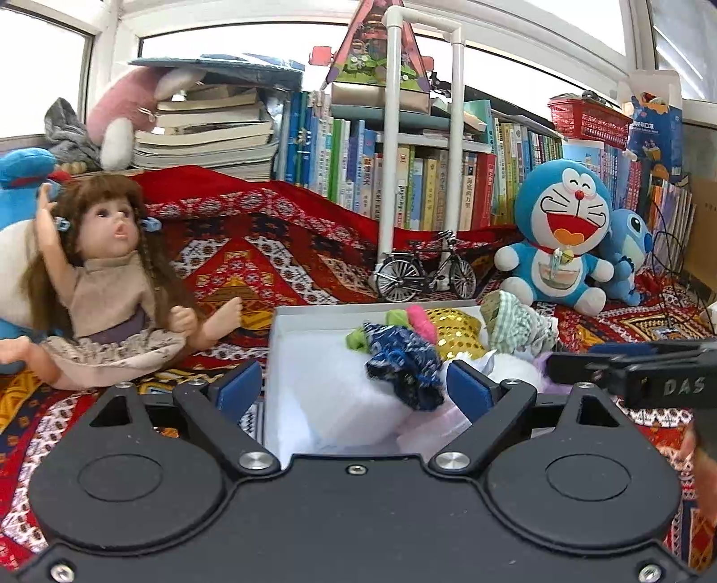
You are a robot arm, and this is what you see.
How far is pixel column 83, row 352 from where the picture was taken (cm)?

22.5 cm

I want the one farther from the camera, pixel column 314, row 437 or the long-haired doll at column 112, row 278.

the long-haired doll at column 112, row 278

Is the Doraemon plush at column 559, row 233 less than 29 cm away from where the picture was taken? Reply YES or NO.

NO

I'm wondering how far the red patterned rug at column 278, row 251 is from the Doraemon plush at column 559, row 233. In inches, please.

16.2 in

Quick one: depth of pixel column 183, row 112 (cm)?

37.9 cm

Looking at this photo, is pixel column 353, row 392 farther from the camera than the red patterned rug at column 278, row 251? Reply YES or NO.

NO

